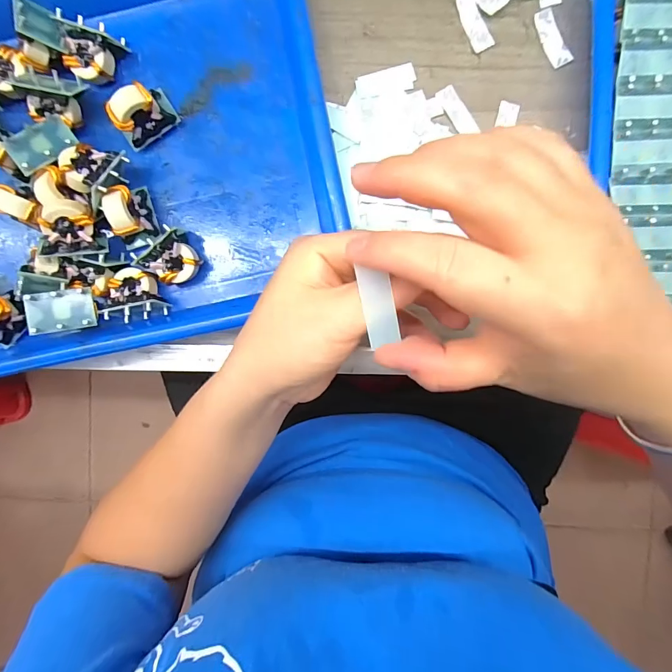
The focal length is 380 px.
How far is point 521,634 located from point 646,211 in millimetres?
233

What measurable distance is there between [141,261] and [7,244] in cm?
11.6

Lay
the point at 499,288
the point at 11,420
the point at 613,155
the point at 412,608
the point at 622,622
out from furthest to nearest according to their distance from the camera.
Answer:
the point at 11,420
the point at 622,622
the point at 613,155
the point at 412,608
the point at 499,288

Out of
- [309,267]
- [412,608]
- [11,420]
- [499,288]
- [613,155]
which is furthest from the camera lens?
[11,420]

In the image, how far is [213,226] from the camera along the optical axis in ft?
0.872

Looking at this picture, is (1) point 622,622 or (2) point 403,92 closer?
(2) point 403,92

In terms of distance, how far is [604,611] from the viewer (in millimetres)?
458

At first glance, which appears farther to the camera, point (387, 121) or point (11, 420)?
point (11, 420)

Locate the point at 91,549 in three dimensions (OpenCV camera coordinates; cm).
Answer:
(-16.0, 13.9, 24.9)

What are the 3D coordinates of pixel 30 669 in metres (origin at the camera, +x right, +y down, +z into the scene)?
(-0.147, 0.159, 0.184)

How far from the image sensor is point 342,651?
171 mm

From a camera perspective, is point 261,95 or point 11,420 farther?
point 11,420

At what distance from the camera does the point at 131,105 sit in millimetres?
231

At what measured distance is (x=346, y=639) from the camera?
17.5 cm

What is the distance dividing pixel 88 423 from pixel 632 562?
1207 millimetres

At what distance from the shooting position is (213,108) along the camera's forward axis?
260 mm

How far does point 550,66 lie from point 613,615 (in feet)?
1.893

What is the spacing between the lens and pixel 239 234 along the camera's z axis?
0.265 metres

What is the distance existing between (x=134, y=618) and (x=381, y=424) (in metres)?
0.228

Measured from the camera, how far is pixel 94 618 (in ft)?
0.681

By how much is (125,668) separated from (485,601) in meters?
0.177

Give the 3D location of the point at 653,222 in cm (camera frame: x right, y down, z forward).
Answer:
(18.4, -6.7, 21.8)

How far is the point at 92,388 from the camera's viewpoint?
1023mm
